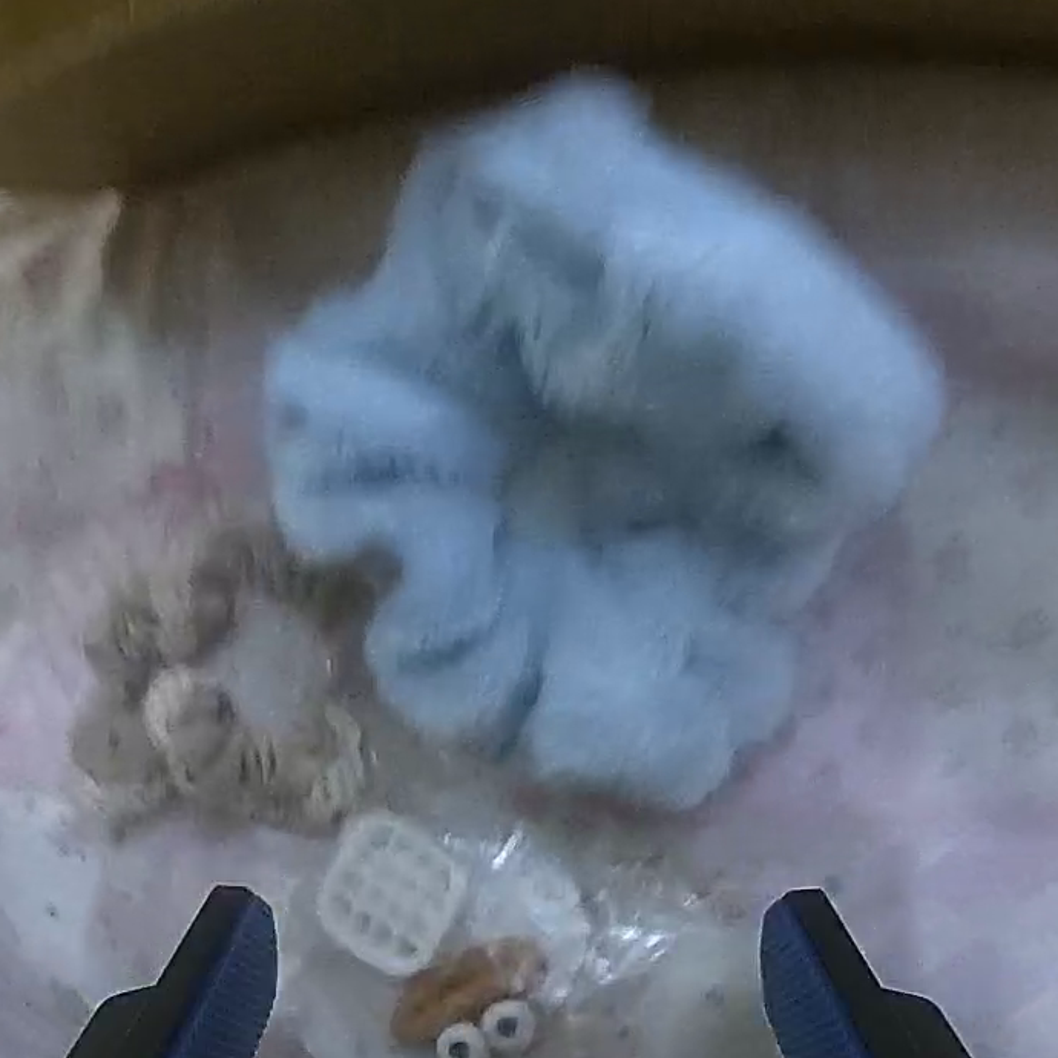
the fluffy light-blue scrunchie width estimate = 74 mm.
